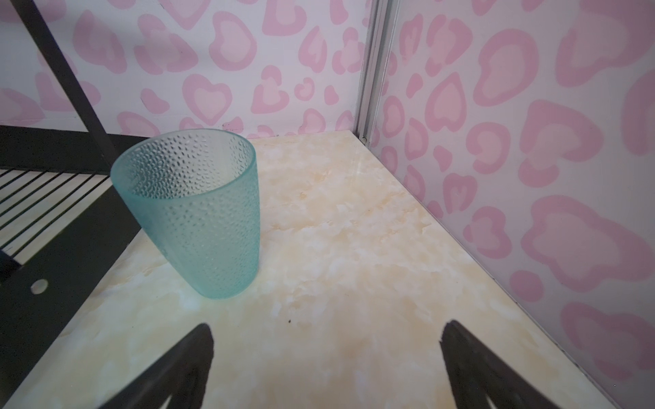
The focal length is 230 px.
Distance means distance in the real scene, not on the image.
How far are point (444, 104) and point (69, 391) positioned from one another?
0.455m

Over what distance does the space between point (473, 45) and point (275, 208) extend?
1.006 feet

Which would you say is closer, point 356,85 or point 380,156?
point 356,85

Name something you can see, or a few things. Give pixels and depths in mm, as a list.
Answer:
- frosted blue cup [193, 212]: 121 mm

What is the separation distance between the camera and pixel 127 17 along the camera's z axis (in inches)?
11.73

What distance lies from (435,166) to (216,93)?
1.230 ft

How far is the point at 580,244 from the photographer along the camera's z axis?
0.218m

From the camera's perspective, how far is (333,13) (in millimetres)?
373

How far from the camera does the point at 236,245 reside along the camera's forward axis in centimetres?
15.7

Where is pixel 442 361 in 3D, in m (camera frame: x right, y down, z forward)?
(0.090, 0.112, 0.176)

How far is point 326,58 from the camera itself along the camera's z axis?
1.344 feet

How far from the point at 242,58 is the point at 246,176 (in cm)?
32.1

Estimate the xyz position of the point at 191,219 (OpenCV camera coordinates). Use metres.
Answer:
(-0.072, 0.007, 0.123)

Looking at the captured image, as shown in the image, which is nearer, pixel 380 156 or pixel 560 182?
pixel 560 182

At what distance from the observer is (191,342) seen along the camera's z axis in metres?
0.081

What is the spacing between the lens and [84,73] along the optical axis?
1.027ft

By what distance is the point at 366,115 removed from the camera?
479 mm

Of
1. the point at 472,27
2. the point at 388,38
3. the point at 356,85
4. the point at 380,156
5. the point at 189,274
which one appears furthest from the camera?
the point at 380,156
